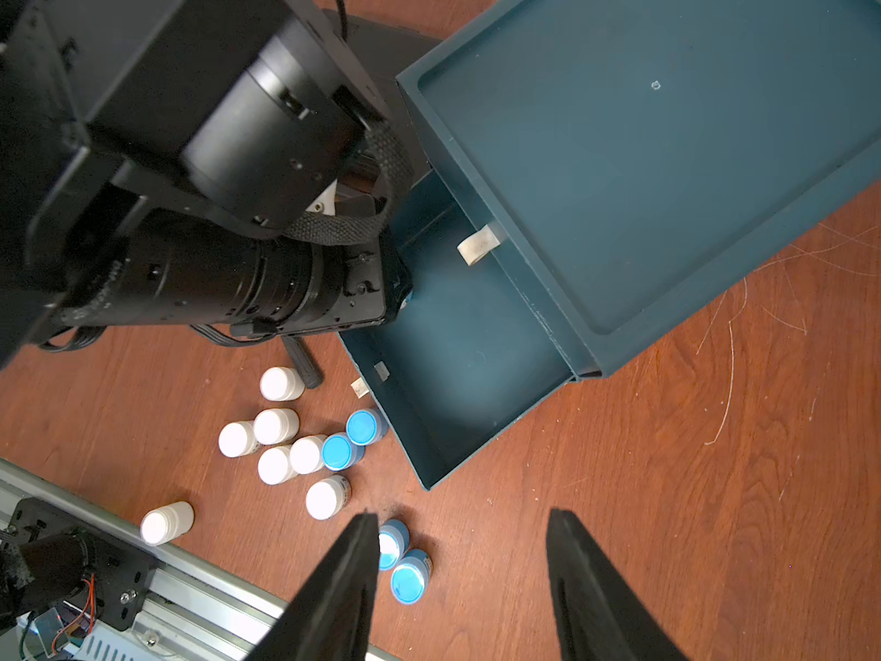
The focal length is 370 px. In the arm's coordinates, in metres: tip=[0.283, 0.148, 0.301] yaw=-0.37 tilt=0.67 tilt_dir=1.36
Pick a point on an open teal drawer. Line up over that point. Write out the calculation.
Open teal drawer: at (468, 343)
Where the gripper would land: (504, 439)
Offset right in the image ~ -0.030 m
Offset up in the image ~ 0.083 m
Image right, in the arm's axes = (cos(yaw), sin(yaw)) = (cos(-0.37), sin(-0.37)) = (0.932, -0.362)
Image up, in the arm's axes = (-sin(yaw), cos(yaw)) = (0.362, 0.932)
Move = offset right * image right + offset up * image up = -0.030 * (0.932, -0.362) + 0.083 * (0.362, 0.932) = (0.002, 0.088) m
Goal = tip + move = (0.283, 0.148) + (0.002, 0.088) = (0.285, 0.236) m
Distance to move = sqrt(0.002**2 + 0.088**2) = 0.088 m
Already lined up (within 0.02 m)? 0.088 >= 0.02, so no
